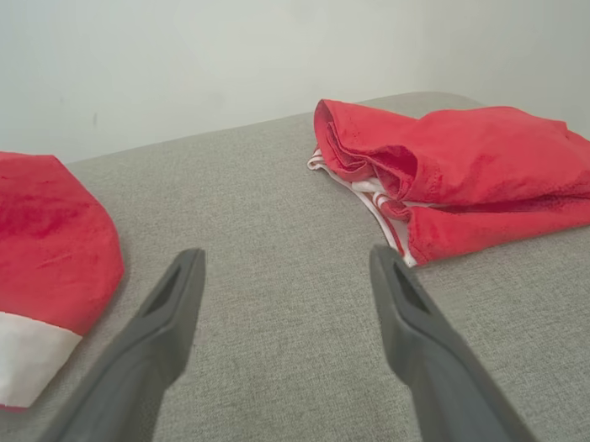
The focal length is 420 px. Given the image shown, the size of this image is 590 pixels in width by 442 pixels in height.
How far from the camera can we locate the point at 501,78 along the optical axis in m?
0.709

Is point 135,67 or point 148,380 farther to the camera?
point 135,67

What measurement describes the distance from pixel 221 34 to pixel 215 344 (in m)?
0.509

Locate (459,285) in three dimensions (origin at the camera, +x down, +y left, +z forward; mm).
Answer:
(37, -96, 232)

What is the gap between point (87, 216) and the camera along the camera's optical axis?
10.46 inches

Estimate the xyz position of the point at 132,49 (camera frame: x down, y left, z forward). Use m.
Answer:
(-0.238, 0.224, 0.586)

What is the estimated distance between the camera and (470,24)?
0.656 metres

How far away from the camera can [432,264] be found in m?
0.246

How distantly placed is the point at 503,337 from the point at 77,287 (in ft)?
0.768

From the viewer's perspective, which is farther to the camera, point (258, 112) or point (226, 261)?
point (258, 112)

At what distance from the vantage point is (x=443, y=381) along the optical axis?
0.233 ft

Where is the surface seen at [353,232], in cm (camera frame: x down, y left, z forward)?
(0.8, -4.0, 27.7)

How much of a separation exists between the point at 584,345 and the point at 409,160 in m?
0.136

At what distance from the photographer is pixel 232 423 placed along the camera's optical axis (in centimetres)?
18.4

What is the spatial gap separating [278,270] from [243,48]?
458 mm

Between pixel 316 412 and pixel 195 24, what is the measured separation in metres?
0.558

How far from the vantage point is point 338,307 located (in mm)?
229

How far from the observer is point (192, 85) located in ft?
2.044

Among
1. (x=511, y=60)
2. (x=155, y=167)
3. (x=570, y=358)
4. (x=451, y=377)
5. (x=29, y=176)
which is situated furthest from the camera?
(x=511, y=60)

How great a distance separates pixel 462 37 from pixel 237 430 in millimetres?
684

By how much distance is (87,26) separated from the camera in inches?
22.12

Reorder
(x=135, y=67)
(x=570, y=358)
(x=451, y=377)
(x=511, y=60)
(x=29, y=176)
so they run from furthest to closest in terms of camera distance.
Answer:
(x=511, y=60), (x=135, y=67), (x=29, y=176), (x=570, y=358), (x=451, y=377)

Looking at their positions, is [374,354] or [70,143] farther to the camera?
[70,143]
